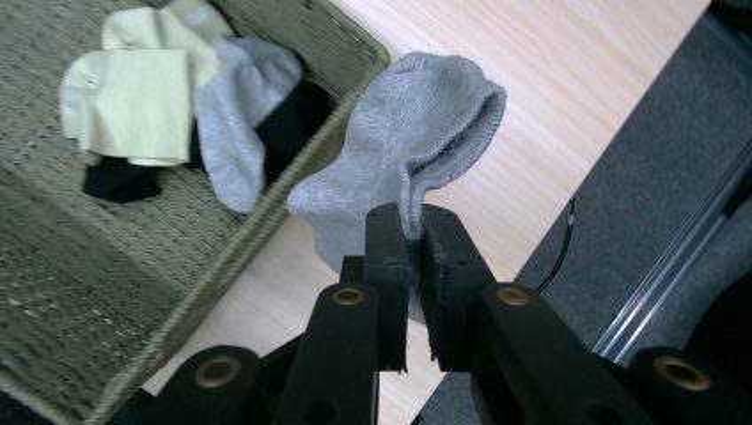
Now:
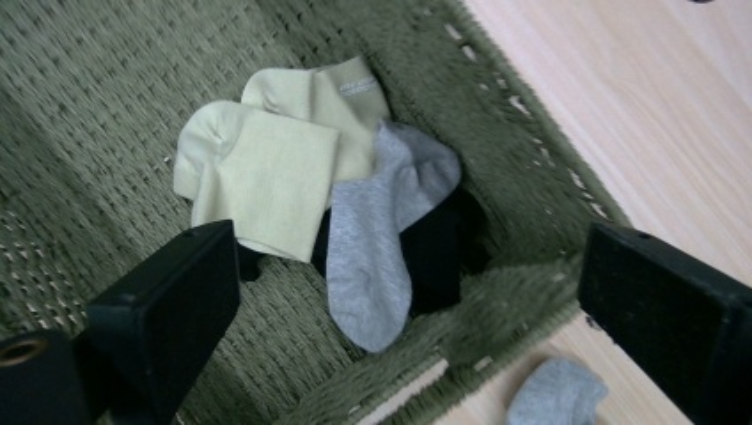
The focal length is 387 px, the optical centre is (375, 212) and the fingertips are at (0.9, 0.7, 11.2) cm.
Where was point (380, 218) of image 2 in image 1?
[227, 103]
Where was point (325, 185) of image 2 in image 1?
[185, 95]
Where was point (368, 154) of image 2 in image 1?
[217, 66]
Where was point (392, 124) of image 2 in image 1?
[232, 38]
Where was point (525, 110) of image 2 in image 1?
out of view
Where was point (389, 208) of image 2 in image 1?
[233, 95]
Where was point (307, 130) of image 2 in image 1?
[160, 55]
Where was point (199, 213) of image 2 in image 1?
[85, 142]
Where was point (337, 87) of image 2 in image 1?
[182, 19]
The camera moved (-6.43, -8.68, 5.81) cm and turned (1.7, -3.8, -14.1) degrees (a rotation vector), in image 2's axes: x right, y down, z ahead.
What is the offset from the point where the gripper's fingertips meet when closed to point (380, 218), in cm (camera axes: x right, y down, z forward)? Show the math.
Match in image 1: (227, 103)
Lens distortion: small
Without the rotation = (227, 103) rotated by (-1.7, 3.8, 14.1) degrees = (285, 89)
Shift in y = 89 - 218 = -129 px
Pixels from centre = 89 - 212 = -123 px
Depth = (focal length × move down - pixels from centre × move ahead) / shift = (387 × (-8.68) - (-123) × 5.81) / (-129) = (-3359.16 - (-714.63)) / (-129) = -2644.53 / (-129) = 20.5 cm
Right of the camera = (x - centre x) × depth / focal length = (380 - 375) × 20.5 / 387 = 0.3 cm
Down from the camera = (y - centre y) × depth / focal length = (218 - 212) × 20.5 / 387 = 0.3 cm
From the fingertips = (right, down, depth) - fingertips = (0.3, 0.3, 20.5) - (0.9, 0.7, 11.2) = (-0.6, -0.4, 9.3) cm
Would the fingertips close on that exact spot? no
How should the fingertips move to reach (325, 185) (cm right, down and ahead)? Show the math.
Match in image 1: (185, 95)
Lens distortion: small
Without the rotation = (185, 95) rotated by (-1.7, 3.8, 14.1) degrees = (248, 72)
Shift in y = 72 - 185 = -113 px
Pixels from centre = 72 - 212 = -140 px
Depth = (focal length × move down - pixels from centre × move ahead) / shift = (387 × (-8.68) - (-140) × 5.81) / (-113) = (-3359.16 - (-813.4)) / (-113) = -2545.76 / (-113) = 22.5 cm
Right of the camera = (x - centre x) × depth / focal length = (325 - 375) × 22.5 / 387 = -2.9 cm
Down from the camera = (y - centre y) × depth / focal length = (185 - 212) × 22.5 / 387 = -1.6 cm
From the fingertips = (right, down, depth) - fingertips = (-2.9, -1.6, 22.5) - (0.9, 0.7, 11.2) = (-3.8, -2.3, 11.3) cm
Would the fingertips close on that exact spot? no
